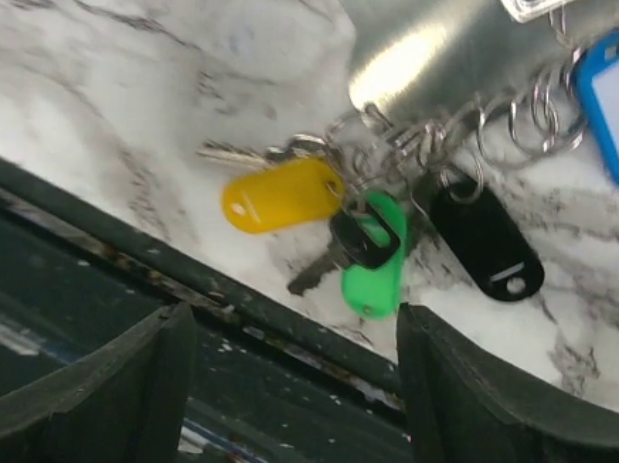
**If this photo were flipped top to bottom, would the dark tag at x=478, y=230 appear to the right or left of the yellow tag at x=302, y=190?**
right

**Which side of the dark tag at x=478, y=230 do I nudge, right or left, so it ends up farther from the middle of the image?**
left

